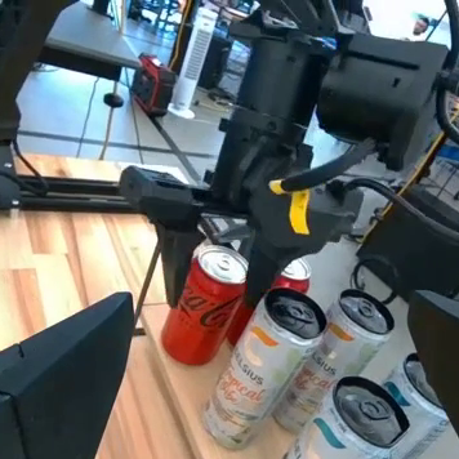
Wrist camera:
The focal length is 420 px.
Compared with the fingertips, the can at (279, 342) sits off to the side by 0.021 m to the right.
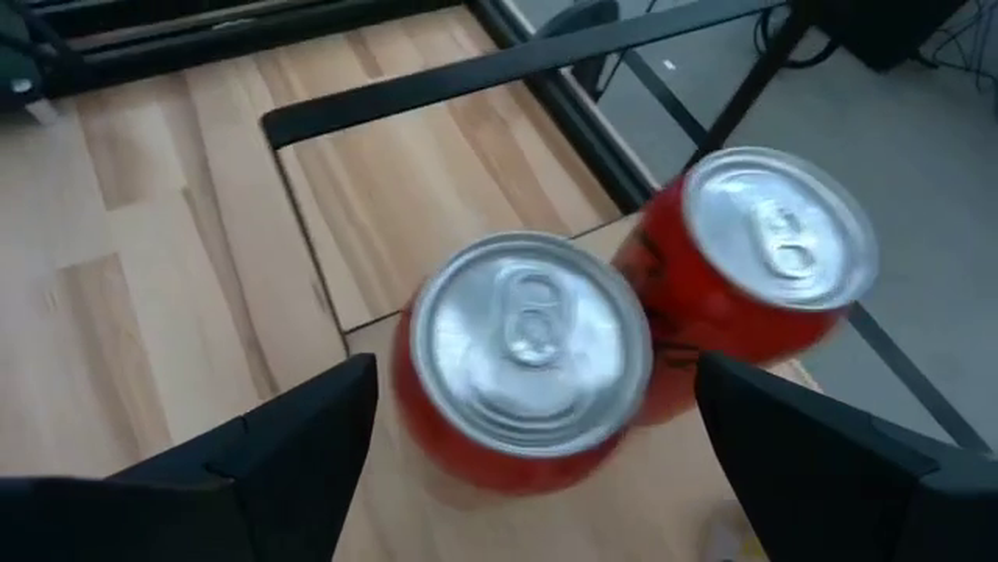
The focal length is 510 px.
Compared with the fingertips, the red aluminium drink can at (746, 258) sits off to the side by 0.056 m to the right.
